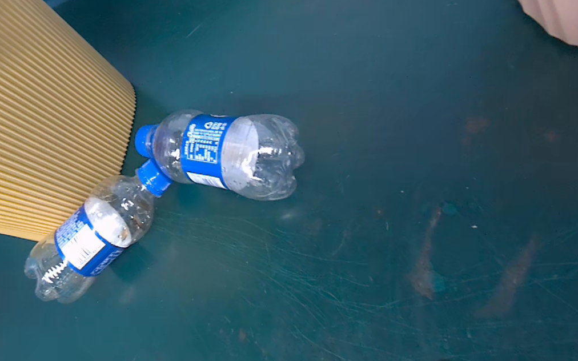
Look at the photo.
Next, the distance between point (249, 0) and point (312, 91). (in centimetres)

about 14.2 centimetres

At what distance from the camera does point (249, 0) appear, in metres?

about 0.411 metres

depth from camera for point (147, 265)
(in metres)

about 0.349 metres

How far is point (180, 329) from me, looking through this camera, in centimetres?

about 31.8 centimetres

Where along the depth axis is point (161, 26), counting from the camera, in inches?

about 17.8 inches

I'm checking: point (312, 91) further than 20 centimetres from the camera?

yes

